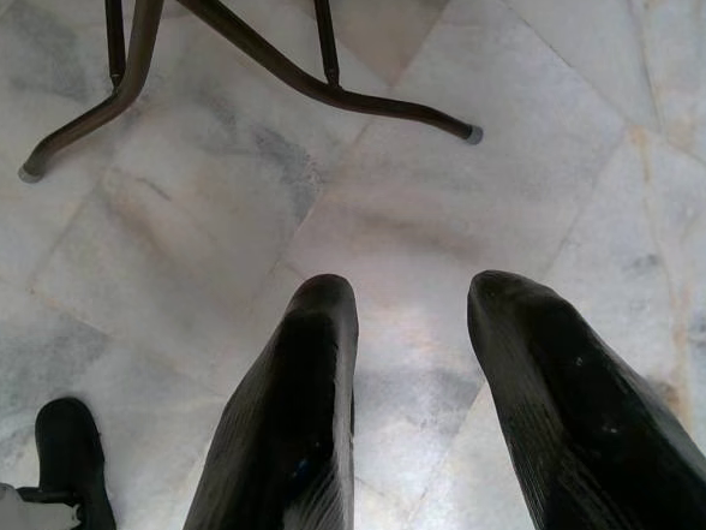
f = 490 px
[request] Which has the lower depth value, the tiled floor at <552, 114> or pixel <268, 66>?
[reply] pixel <268, 66>
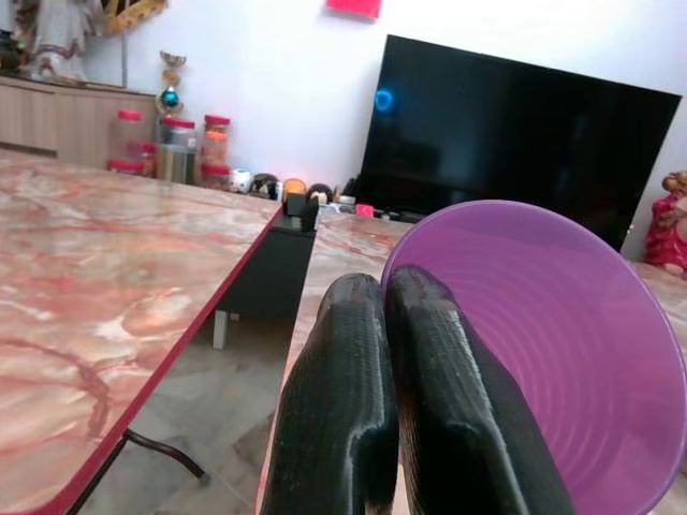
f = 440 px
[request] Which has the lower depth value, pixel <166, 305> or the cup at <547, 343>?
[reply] the cup at <547, 343>
